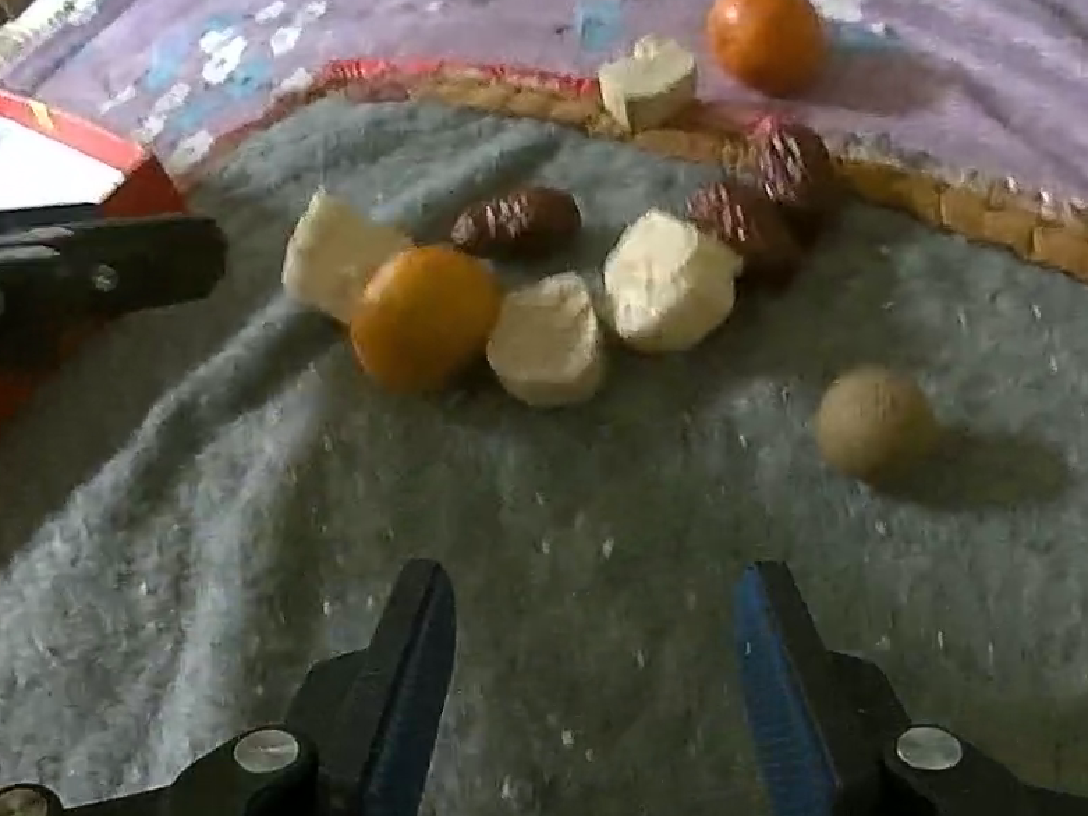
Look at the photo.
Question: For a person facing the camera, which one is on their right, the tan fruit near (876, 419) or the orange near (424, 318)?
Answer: the orange

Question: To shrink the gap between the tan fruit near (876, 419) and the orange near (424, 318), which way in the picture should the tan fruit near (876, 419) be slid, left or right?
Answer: left

